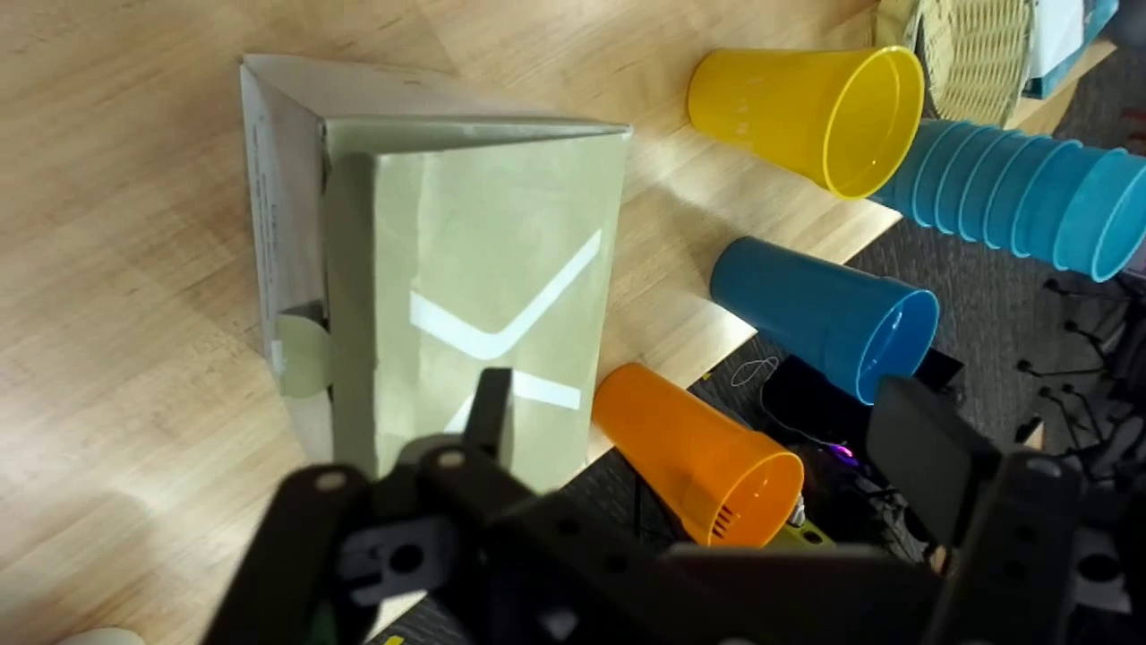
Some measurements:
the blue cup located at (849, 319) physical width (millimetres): 74
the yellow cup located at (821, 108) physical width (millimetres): 74
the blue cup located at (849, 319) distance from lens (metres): 0.44
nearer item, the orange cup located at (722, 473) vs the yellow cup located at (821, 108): yellow cup
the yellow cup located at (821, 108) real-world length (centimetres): 14
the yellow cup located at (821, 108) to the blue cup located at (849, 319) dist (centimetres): 15
